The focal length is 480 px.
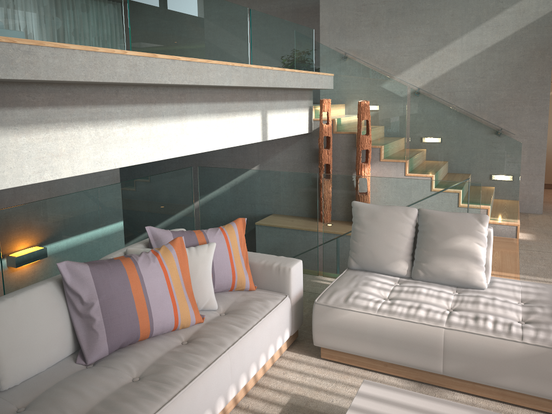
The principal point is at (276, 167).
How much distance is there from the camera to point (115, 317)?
2385 millimetres

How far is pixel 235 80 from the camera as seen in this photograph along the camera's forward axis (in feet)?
13.4

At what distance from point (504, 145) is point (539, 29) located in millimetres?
1992

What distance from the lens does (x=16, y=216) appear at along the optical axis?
3.20 meters

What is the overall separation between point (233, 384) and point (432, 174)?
13.7ft

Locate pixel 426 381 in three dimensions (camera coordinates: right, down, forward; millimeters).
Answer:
(869, 1240, 2756)

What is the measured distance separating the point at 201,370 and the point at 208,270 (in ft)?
2.46

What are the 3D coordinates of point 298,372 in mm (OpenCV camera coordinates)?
(137, 1256, 2916)

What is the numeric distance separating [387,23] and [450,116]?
86.2 inches

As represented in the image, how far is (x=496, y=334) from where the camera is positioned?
2.54 m

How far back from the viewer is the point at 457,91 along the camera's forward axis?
22.7ft

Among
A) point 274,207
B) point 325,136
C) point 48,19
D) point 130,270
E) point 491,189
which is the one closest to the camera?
point 130,270

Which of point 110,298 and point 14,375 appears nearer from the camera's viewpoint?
point 14,375

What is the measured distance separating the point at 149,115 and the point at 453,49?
4998 millimetres

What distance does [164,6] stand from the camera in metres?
3.53

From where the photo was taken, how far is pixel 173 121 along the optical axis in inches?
151

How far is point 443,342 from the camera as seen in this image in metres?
2.64

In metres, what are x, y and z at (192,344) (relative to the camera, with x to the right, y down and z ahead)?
(-0.44, 0.93, 2.49)

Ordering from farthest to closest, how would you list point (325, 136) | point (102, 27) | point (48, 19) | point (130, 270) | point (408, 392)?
point (325, 136) > point (102, 27) > point (48, 19) > point (130, 270) > point (408, 392)

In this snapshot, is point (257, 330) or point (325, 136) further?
point (325, 136)

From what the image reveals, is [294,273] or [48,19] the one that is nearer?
[48,19]

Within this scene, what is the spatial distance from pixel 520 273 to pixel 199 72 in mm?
3451

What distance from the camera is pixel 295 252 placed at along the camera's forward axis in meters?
4.56
